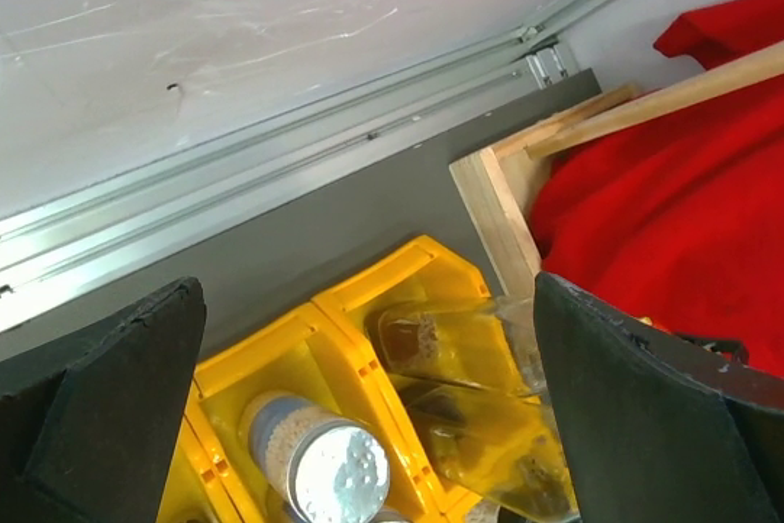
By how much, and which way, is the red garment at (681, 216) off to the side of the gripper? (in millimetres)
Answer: Centering the tool tip on the red garment at (681, 216) calls for a sideways translation of 230 millimetres right.
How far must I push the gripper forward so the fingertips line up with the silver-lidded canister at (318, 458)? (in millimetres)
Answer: To be level with the silver-lidded canister at (318, 458), the gripper must still advance 14 millimetres.
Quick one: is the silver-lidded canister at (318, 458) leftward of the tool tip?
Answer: yes
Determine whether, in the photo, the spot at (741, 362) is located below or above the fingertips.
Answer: The spot at (741, 362) appears below the fingertips in the photo.
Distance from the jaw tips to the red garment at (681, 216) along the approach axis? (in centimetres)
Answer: The gripper's remaining advance to be level with the red garment at (681, 216) is 18.3 centimetres.
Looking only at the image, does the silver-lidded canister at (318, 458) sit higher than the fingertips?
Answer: No.
